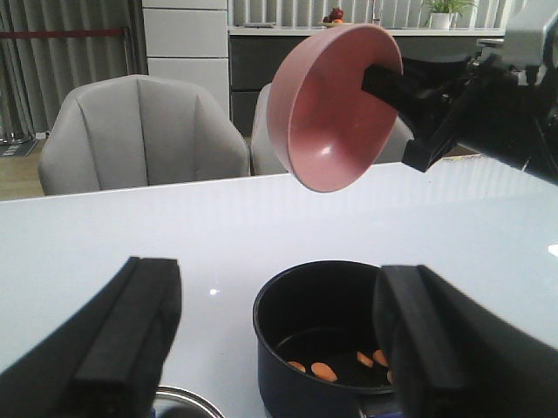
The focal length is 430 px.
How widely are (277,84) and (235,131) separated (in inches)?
32.38

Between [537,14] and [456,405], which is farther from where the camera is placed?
[537,14]

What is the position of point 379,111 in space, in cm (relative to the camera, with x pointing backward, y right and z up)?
(-37.1, 8.7, 6.7)

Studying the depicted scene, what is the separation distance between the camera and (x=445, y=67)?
1.096 feet

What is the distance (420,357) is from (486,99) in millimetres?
272

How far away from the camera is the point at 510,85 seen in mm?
298

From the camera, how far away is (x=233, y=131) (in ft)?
3.621

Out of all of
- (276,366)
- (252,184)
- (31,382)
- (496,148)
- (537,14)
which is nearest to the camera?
(31,382)

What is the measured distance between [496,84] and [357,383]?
299 mm

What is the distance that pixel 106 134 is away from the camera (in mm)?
1056

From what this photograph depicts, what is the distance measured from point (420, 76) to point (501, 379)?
0.310 m

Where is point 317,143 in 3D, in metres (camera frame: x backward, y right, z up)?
(-0.375, 0.033, 0.041)

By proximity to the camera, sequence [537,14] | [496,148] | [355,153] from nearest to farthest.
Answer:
[537,14], [496,148], [355,153]

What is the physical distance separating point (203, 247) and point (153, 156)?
0.545m

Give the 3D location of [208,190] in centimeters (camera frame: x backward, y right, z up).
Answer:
(-85.8, -14.2, -0.1)

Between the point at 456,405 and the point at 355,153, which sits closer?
the point at 456,405

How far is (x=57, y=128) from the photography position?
3.220 feet

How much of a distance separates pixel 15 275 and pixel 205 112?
0.638 meters

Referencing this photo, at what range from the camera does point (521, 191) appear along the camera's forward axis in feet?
2.892

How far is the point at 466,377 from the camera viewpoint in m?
0.073

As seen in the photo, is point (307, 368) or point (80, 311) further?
point (307, 368)

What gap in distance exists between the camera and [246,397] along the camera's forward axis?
401mm

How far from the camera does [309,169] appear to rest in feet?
1.152
